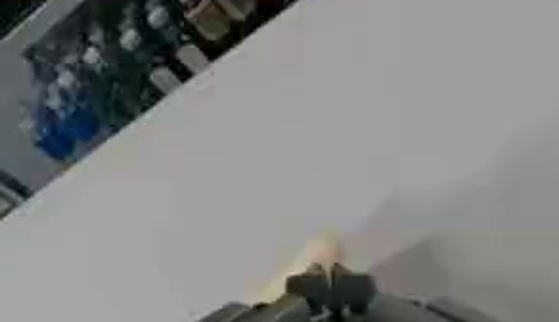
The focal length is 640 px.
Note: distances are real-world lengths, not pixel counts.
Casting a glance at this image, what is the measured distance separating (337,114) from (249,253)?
0.272 feet

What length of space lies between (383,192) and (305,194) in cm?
4.5

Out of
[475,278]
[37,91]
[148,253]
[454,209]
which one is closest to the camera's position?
[475,278]

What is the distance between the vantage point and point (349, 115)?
1.031ft

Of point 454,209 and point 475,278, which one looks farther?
point 454,209

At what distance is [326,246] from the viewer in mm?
271

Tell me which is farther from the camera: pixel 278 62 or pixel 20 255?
pixel 20 255

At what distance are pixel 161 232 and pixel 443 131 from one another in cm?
17.2

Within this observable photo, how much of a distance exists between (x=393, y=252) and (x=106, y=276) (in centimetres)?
19.1

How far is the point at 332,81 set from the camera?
0.340 meters

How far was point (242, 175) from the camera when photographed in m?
0.341

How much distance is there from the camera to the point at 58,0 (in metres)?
1.159

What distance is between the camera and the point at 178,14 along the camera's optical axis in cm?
125.7

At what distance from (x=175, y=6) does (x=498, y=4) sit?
103.8 cm

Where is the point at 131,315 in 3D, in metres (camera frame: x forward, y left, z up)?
(0.331, 0.076, -0.079)

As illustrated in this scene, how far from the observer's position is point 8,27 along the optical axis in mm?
1216

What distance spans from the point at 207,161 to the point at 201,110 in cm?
5.3

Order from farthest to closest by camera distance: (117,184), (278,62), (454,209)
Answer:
(117,184)
(278,62)
(454,209)

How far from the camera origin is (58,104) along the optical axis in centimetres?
132.8

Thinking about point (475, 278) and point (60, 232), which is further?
point (60, 232)

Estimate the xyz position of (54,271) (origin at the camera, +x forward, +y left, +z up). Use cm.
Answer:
(41.1, 14.2, -7.0)

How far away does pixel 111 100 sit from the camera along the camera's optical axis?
1.317 meters

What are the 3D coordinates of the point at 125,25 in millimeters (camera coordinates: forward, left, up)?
(1304, 312, 274)
